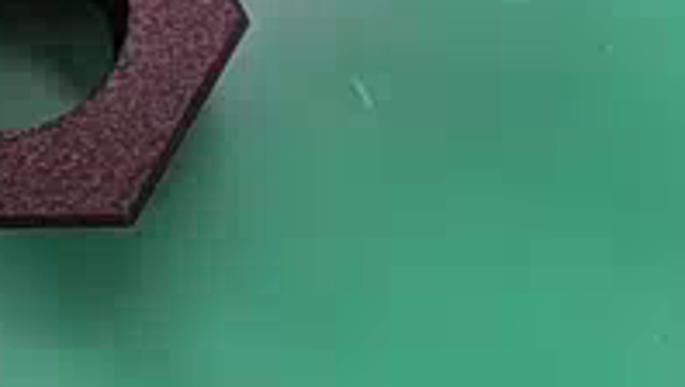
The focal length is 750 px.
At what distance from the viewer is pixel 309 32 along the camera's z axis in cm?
22.0

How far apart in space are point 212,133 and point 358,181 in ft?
0.144

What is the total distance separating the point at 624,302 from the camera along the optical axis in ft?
0.836

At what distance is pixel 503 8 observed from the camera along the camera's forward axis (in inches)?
9.47

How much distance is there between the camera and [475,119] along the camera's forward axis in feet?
0.776

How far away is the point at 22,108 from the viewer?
194 millimetres

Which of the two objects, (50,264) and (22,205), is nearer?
(22,205)

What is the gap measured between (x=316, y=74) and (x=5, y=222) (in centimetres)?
10.0

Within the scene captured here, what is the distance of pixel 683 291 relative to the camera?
0.865 ft

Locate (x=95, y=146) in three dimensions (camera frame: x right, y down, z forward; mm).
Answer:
(-48, -9, 152)

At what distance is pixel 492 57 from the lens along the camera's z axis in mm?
239

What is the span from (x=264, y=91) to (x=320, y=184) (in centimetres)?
3.0

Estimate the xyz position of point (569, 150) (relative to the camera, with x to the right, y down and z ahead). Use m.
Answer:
(0.076, -0.014, 0.248)

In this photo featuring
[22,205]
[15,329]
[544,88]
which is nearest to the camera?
[22,205]

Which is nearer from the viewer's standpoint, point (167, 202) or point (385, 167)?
point (167, 202)

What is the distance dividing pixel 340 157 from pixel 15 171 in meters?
0.096

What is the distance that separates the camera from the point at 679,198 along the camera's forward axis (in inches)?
10.38

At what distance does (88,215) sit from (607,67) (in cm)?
18.0

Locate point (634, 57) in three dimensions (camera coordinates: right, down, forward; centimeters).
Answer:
(10.2, -4.8, 25.8)

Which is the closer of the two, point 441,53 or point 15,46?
point 15,46

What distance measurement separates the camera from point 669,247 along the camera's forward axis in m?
0.262

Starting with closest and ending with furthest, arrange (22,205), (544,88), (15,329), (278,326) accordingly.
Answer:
1. (22,205)
2. (15,329)
3. (278,326)
4. (544,88)

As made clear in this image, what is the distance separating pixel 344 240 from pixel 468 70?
6.7cm
